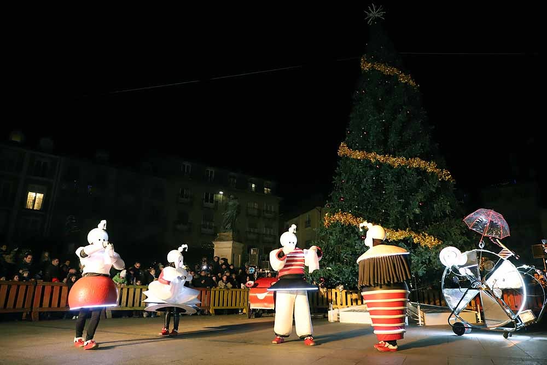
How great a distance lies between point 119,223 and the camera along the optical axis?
4353 centimetres

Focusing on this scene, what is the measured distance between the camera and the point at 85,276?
20.8 ft

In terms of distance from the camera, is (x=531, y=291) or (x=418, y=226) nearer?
(x=531, y=291)

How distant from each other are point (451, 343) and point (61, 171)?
42.7 m

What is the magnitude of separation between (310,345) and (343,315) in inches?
203

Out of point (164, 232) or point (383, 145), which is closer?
point (383, 145)

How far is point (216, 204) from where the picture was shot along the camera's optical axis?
48906 mm

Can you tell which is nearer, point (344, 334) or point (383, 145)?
point (344, 334)

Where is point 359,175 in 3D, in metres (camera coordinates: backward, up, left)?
(-12.32, 0.23, -2.78)

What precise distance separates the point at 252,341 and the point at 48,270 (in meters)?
8.09

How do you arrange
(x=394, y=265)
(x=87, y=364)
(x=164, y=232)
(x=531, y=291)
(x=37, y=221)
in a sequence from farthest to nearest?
1. (x=164, y=232)
2. (x=37, y=221)
3. (x=531, y=291)
4. (x=394, y=265)
5. (x=87, y=364)

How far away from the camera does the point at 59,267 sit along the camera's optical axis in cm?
1200

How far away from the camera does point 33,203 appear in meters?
38.9

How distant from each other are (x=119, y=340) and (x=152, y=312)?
6.72 m

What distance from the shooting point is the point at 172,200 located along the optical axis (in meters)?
46.7

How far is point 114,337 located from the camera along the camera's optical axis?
280 inches

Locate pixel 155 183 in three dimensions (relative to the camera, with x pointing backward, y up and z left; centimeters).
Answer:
(-4647, -7, 1446)

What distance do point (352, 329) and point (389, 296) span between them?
143 inches

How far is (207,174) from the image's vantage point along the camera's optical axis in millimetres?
49344

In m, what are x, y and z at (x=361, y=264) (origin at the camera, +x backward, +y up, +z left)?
(-6.15, -1.32, -1.43)

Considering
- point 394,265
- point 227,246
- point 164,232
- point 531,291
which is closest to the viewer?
point 394,265

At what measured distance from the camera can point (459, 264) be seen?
724cm

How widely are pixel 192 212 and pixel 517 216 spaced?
36.4 m
